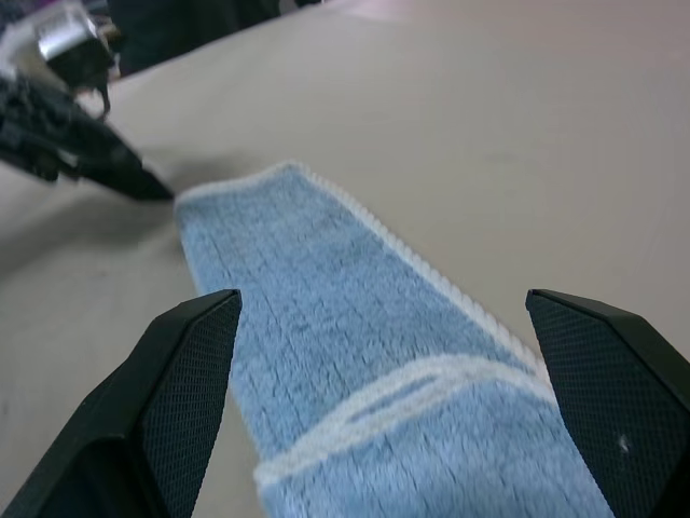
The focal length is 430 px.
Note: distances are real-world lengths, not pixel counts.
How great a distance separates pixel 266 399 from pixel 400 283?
3.32 inches

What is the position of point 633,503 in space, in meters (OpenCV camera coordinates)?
(0.046, 0.039, 0.065)

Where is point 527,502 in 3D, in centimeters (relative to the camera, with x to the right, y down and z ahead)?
(5.7, 7.4, 12.6)

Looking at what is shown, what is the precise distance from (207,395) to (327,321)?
0.417 ft

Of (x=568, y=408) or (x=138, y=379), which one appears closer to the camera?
(x=138, y=379)

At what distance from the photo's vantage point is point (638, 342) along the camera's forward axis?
0.07 meters

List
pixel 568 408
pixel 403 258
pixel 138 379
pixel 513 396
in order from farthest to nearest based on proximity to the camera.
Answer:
pixel 403 258, pixel 513 396, pixel 568 408, pixel 138 379

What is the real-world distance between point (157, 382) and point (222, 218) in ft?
0.80

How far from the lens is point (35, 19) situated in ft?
0.89

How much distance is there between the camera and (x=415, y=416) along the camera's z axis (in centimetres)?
15.5

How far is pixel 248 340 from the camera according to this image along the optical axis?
0.21m

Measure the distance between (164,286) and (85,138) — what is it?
0.349 ft

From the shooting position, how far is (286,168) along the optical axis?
323 mm

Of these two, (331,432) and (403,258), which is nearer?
(331,432)

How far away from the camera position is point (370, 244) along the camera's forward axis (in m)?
0.24

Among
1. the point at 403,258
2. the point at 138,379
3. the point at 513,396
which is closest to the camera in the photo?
the point at 138,379

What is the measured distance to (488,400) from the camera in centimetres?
15.1

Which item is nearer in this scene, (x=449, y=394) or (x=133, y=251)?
(x=449, y=394)

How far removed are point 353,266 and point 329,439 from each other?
96 mm

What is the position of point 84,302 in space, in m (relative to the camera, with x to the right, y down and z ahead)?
(-0.159, 0.028, 0.261)

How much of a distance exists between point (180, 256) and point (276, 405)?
0.14 metres

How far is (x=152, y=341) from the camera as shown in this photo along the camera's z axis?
0.225 ft

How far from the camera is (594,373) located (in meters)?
0.07
